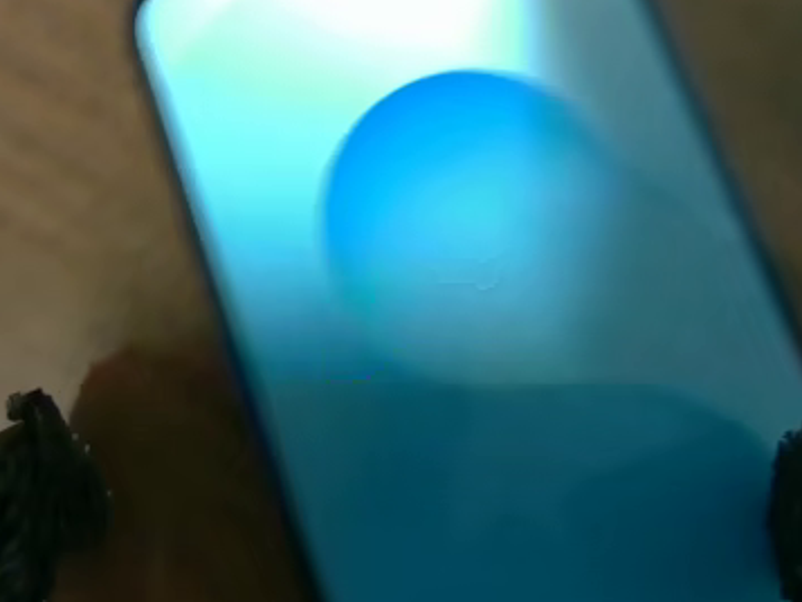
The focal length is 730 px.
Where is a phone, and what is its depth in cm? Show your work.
Position in the image: (517, 347)
Edges: (237, 368), (740, 207)
Apparent size = √((740 − 237)² + (368 − 207)²) = 528 px
Real size ≈ 7.7 cm
Depth = focal length × real size ÷ apparent size = 730 × 7.7 ÷ 528 = 10.6 cm
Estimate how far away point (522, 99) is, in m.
0.104
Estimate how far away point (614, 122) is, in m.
0.106
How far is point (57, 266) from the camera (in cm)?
10.1
